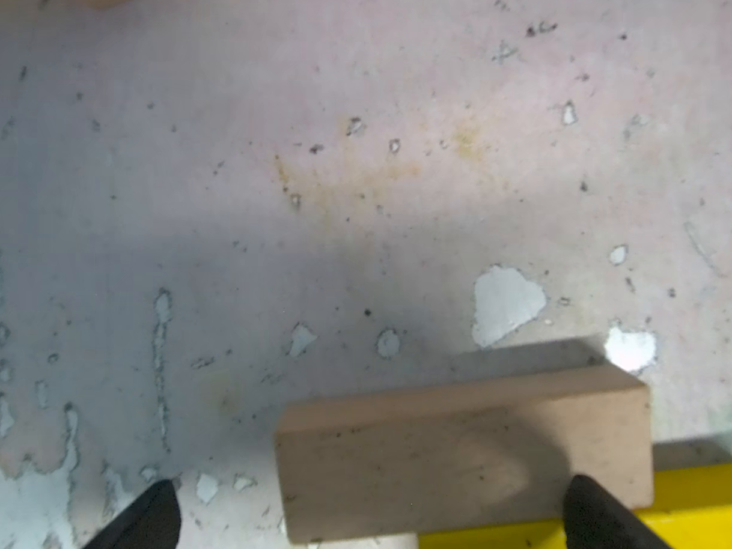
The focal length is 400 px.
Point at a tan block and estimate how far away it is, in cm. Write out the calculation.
Pixel: (457, 449)
Edge pixels: (279, 478), (650, 433)
Apparent size = sqrt((650 - 279)**2 + (478 - 433)**2) = 374 px
Actual size ~ 8.9 cm
Depth = focal length * actual size / apparent size = 400 * 8.9 / 374 = 9.5 cm
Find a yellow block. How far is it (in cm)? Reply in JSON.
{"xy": [712, 512], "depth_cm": 9.7}
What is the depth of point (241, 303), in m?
0.103
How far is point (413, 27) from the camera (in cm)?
9.4
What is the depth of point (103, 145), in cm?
9.7
